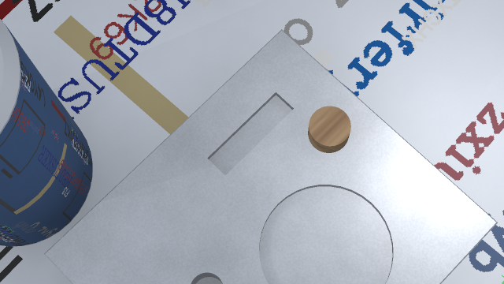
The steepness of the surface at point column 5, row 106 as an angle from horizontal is 45 deg.
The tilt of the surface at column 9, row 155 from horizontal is 90 deg.
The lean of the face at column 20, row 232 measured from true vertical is 0 deg.
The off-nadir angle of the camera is 17 deg.
